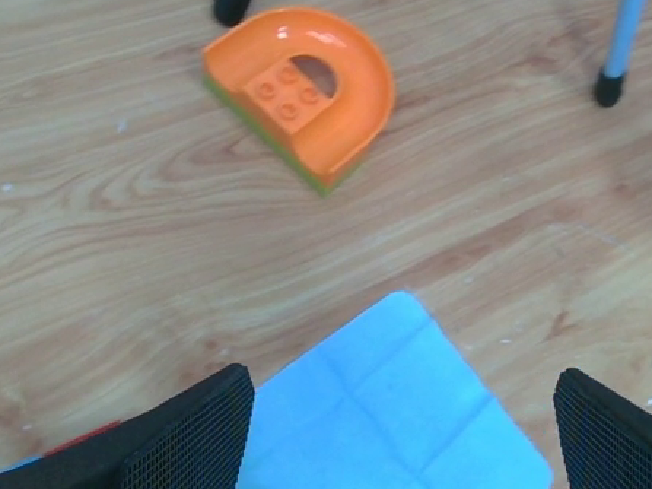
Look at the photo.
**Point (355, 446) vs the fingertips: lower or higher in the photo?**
Lower.

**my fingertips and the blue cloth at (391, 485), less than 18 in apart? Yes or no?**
Yes.

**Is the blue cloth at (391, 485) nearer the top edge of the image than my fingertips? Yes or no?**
No.

